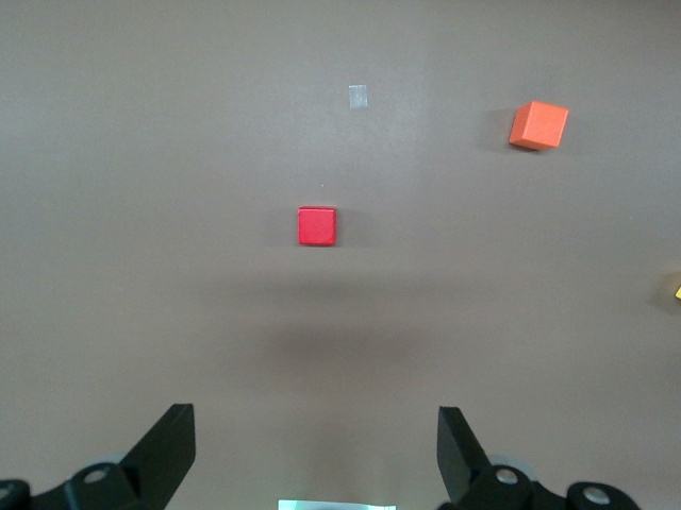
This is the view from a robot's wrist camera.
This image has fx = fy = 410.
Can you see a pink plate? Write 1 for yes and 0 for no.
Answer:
0
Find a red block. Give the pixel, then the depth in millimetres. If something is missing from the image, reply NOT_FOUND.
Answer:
(316, 225), 552 mm
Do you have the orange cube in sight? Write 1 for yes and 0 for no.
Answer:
1
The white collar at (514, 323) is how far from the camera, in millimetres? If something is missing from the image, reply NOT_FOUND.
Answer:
NOT_FOUND
